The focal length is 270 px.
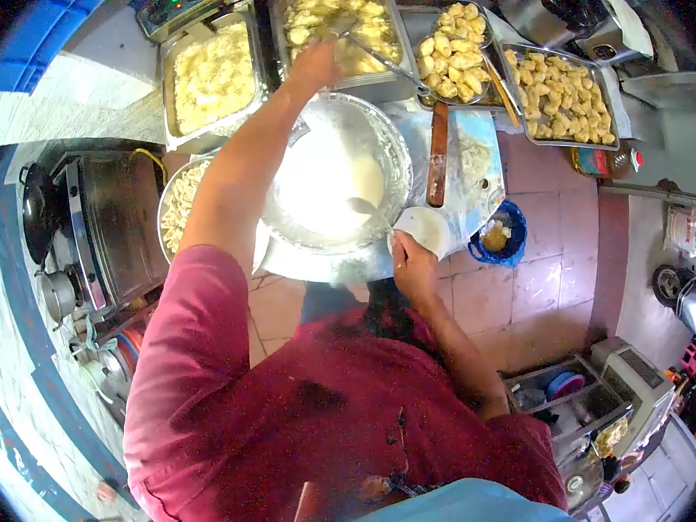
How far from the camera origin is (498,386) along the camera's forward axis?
1293mm

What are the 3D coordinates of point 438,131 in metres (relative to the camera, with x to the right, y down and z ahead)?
(0.192, -0.277, 0.499)

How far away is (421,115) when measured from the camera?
608mm

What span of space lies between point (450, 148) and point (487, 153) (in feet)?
0.36

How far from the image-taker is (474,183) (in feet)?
2.15

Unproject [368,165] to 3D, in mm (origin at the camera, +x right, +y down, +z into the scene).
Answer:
(52, -248, 663)

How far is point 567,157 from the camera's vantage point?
3.542 feet

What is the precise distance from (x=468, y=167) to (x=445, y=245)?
227 mm

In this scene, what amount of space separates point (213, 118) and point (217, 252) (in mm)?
469

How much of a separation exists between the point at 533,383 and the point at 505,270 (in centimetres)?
75.8

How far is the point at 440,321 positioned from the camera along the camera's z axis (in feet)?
1.37

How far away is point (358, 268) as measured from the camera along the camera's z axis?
738 millimetres

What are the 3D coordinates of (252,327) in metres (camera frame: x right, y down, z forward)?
(-0.577, 0.396, 1.511)

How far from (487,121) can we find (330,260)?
23.77 inches

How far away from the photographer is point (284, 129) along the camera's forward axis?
33.3 cm

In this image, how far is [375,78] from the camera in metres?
0.45

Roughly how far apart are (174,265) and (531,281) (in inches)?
69.68

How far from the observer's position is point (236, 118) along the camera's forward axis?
466 millimetres
